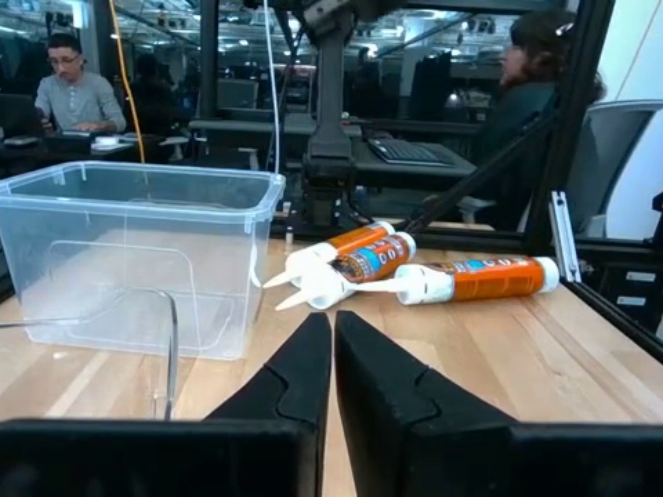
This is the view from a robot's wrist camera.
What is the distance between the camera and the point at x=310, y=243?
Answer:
763 millimeters
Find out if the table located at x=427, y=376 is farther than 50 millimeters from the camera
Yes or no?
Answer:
yes
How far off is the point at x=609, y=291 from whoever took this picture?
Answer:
838 millimeters
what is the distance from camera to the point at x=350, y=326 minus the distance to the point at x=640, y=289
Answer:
-741 millimeters
